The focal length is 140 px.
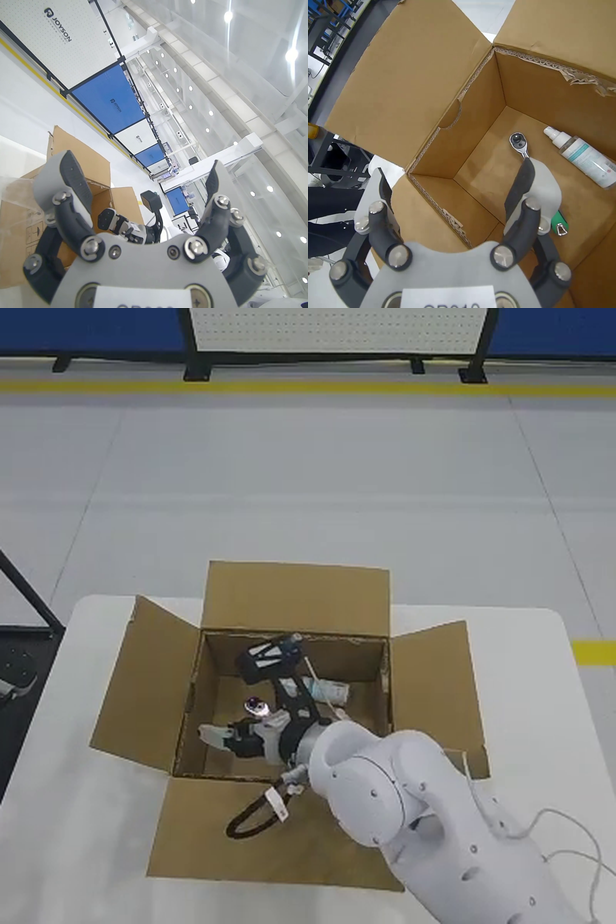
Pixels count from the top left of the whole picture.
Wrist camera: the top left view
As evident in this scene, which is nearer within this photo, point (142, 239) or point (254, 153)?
point (142, 239)

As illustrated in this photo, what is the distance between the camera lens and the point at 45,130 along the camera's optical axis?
57.26 inches

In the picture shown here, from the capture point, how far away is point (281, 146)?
4.766 metres

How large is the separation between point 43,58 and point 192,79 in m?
6.527

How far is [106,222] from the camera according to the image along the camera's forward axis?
0.373m

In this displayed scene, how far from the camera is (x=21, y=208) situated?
278 mm

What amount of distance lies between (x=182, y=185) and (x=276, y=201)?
147.02 inches

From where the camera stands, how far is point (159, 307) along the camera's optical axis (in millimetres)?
45

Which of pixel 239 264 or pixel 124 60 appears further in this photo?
pixel 124 60

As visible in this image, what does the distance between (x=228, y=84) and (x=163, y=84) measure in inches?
142.00

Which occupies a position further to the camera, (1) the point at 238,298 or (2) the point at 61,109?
(2) the point at 61,109

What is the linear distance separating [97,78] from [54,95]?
29.60 inches

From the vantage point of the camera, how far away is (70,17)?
1.515m

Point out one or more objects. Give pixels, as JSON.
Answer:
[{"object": "box", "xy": [82, 162]}]

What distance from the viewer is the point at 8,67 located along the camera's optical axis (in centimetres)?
128.4

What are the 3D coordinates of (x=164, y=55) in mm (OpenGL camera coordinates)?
(604, 5577, -7821)

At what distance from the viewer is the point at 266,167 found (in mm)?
5311

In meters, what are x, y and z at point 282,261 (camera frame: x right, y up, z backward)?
(5.400, -4.537, -5.502)
